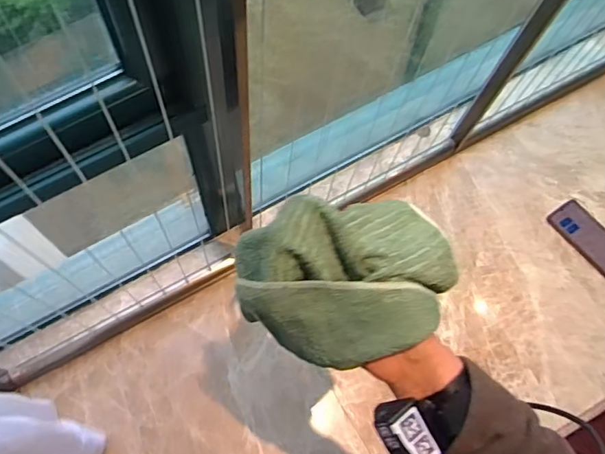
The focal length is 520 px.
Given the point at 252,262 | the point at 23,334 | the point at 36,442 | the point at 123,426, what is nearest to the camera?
the point at 252,262

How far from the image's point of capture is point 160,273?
102.0 cm

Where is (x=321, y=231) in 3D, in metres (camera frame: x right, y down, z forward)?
(0.012, 0.004, 0.429)

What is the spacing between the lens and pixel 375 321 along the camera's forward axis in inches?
15.76

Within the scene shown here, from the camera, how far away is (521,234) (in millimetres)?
1146

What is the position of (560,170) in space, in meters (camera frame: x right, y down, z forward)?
(0.536, -0.121, 1.190)

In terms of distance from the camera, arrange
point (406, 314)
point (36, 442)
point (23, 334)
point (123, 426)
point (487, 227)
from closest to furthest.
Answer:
point (406, 314) → point (36, 442) → point (23, 334) → point (123, 426) → point (487, 227)

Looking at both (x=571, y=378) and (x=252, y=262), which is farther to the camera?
(x=571, y=378)

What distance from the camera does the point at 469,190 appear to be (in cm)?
116.6

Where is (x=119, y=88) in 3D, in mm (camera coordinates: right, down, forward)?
(-223, -167, 604)

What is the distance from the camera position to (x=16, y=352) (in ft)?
3.056

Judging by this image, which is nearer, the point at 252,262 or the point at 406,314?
the point at 406,314

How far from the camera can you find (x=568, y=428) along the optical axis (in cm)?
103.9

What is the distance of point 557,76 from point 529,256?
37.9cm

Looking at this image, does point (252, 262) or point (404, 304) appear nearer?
point (404, 304)

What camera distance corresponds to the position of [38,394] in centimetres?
94.7

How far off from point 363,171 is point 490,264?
12.46 inches

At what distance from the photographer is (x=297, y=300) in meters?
0.430

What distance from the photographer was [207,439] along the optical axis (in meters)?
0.926

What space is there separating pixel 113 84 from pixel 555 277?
906 millimetres

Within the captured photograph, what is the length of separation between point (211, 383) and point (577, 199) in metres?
0.842

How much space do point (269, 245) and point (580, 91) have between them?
1063 millimetres

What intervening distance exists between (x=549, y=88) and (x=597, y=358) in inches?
21.53
